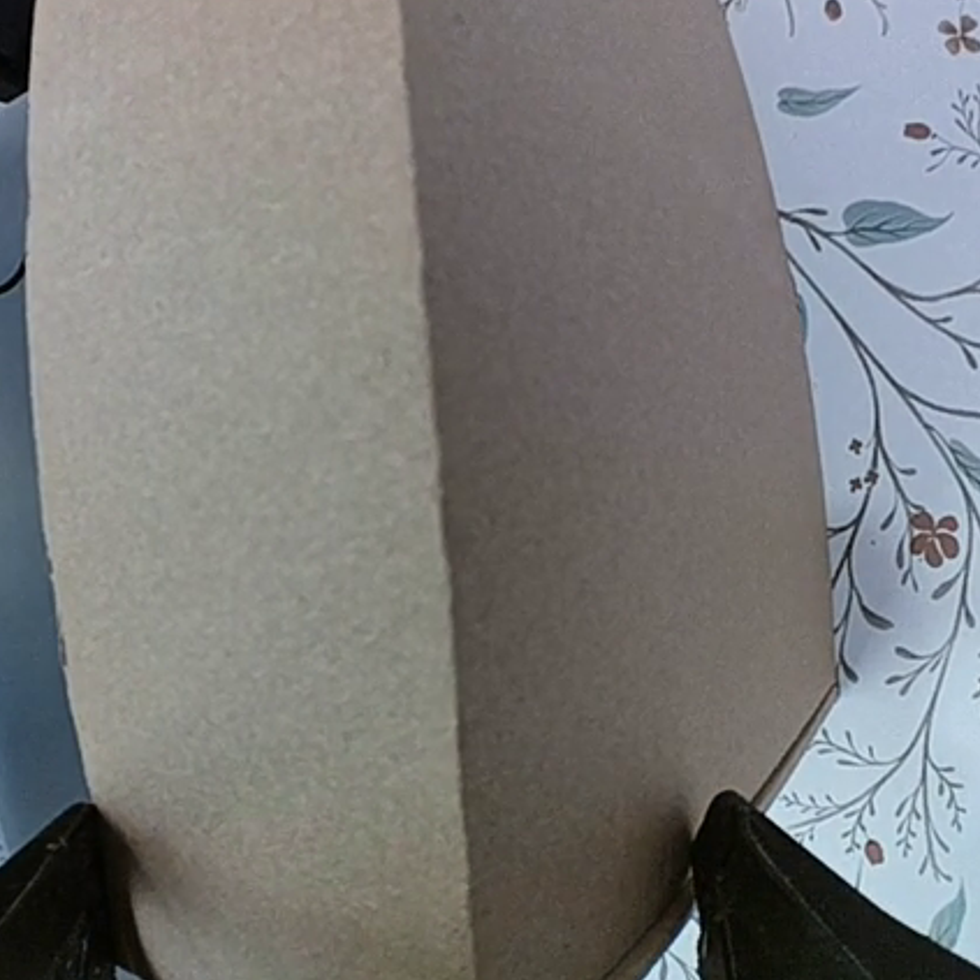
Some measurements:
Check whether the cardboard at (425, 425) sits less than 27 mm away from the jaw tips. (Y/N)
N.
